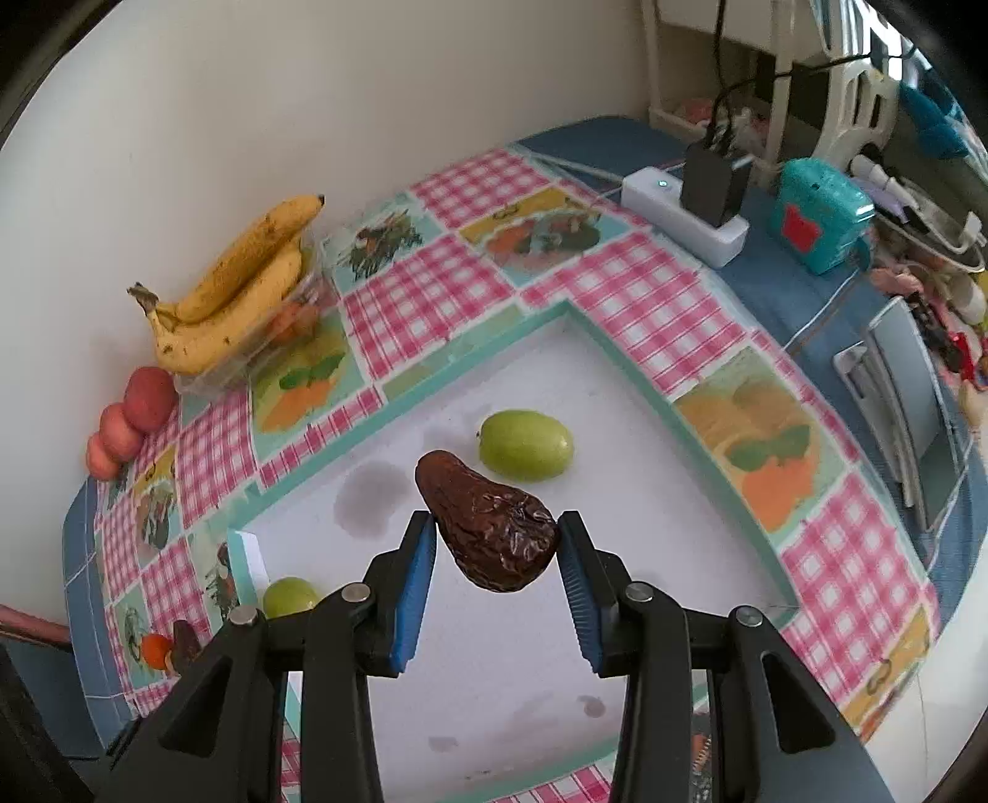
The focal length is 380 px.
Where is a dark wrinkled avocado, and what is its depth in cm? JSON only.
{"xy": [502, 536], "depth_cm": 10.3}
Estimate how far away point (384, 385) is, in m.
0.264
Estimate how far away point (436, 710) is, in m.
0.175
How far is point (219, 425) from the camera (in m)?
0.303
